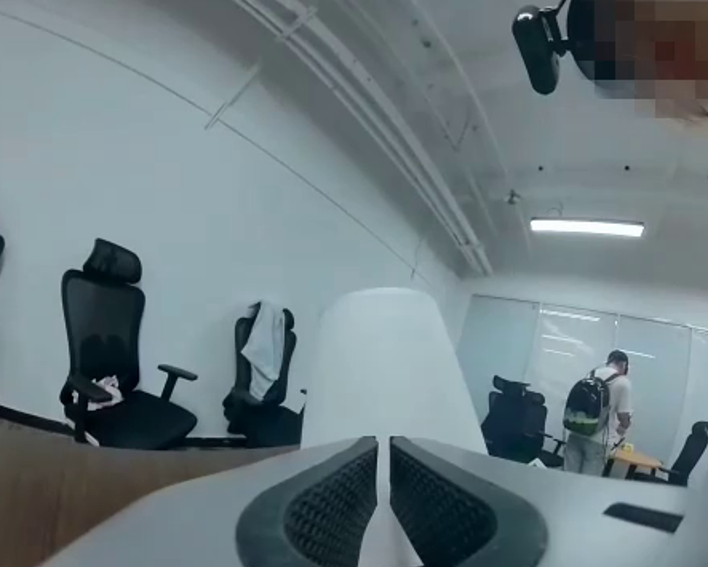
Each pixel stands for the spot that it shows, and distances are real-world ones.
As the crow flies, point (512, 190) to point (165, 325) is 3.06 meters.
As the crow flies, point (537, 448) to point (187, 184) is 3.91 meters.
As the crow flies, point (454, 257) to point (363, 101) is 2.81 meters.
